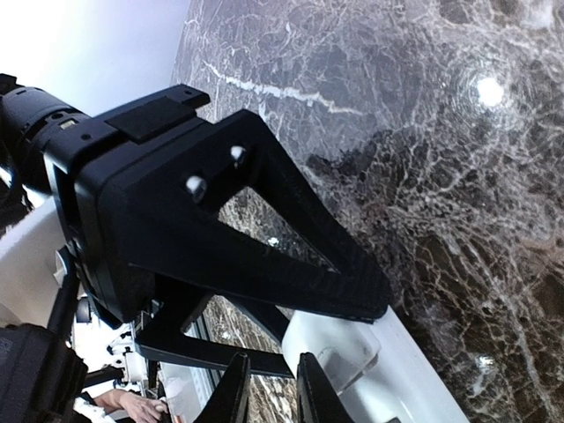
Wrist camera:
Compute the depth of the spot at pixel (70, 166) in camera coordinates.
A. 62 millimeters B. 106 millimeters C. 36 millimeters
A
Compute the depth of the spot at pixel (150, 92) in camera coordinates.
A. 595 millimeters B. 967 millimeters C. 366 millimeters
A
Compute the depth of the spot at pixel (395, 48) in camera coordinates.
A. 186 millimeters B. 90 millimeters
B
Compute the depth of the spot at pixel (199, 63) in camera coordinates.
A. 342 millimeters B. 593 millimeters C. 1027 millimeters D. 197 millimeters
A
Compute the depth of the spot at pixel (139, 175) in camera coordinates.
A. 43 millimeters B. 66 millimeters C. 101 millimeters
B
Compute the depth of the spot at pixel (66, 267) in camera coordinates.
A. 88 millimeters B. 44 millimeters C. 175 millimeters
A
